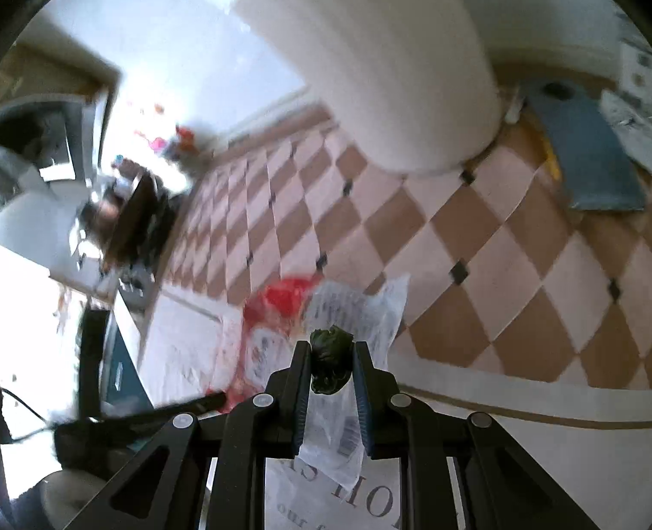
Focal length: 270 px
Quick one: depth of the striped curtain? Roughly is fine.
This photo doesn't show any striped curtain.
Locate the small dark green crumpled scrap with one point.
(331, 359)
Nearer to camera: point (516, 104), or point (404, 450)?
Point (404, 450), by the look of it.
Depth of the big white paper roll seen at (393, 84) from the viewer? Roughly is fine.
14 centimetres from the camera.
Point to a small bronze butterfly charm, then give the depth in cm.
No small bronze butterfly charm in view, so I can't say.
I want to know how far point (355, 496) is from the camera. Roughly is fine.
Point (355, 496) sits about 12 centimetres away.
